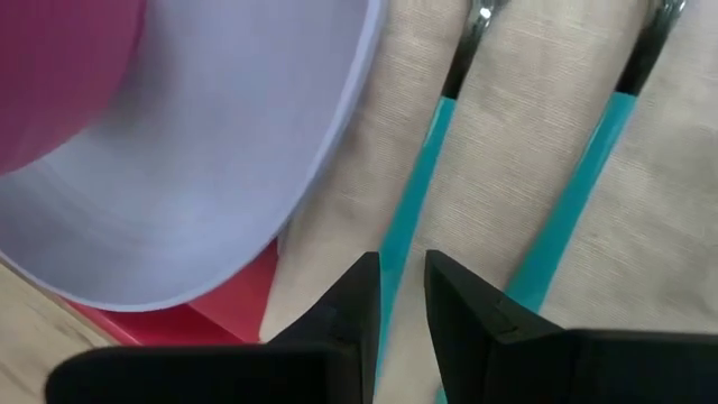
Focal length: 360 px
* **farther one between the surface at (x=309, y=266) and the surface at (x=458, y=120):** The surface at (x=309, y=266).
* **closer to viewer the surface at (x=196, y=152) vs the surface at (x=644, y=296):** The surface at (x=644, y=296).
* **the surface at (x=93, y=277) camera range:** 15.0 cm.
